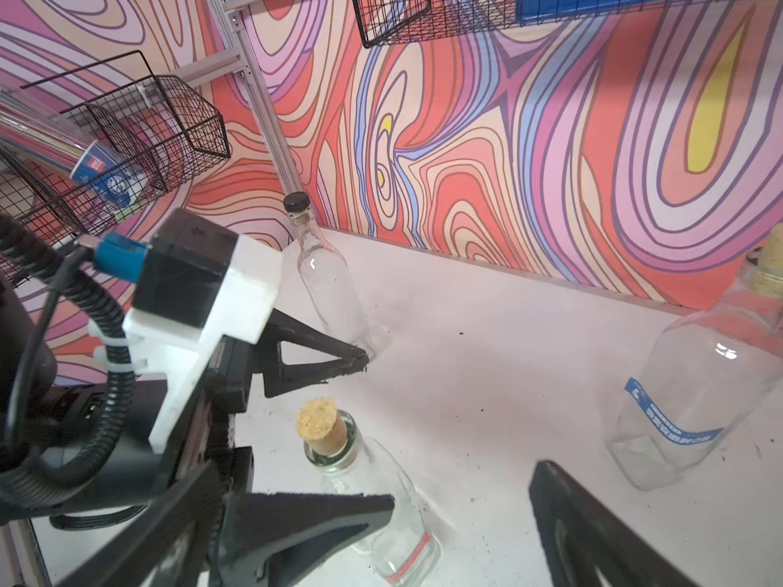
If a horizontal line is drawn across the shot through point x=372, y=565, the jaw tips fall above it.
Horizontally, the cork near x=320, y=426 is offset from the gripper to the left.
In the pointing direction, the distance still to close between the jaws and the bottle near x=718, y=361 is 12.6 centimeters.
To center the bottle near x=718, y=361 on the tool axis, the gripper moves 23.8 centimeters to the right and 5.5 centimeters down.
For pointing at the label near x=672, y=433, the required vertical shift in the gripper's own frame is down.
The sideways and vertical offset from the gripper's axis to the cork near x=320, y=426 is 3.0 centimeters to the left and 4.6 centimeters down.
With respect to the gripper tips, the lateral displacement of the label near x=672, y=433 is 24.1 centimeters to the right.
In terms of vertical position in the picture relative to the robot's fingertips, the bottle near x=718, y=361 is further up.
